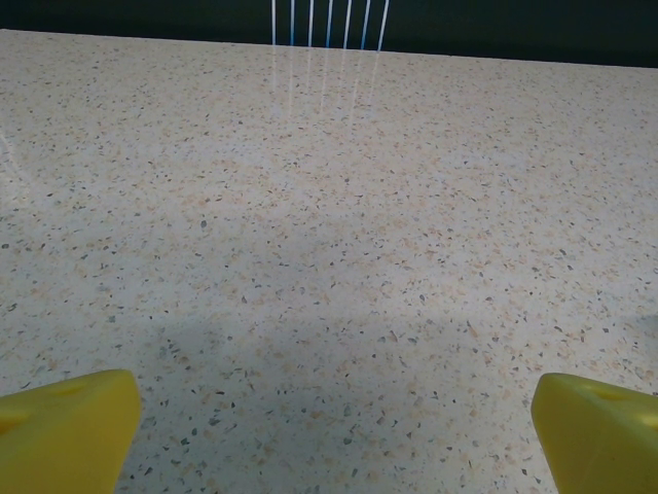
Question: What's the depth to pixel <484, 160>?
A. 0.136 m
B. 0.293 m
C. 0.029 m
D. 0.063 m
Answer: B

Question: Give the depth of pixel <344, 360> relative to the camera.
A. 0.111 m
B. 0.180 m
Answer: B

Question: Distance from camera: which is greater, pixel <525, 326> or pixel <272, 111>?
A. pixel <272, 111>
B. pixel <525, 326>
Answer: A

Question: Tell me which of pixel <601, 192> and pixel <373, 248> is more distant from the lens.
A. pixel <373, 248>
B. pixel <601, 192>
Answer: B

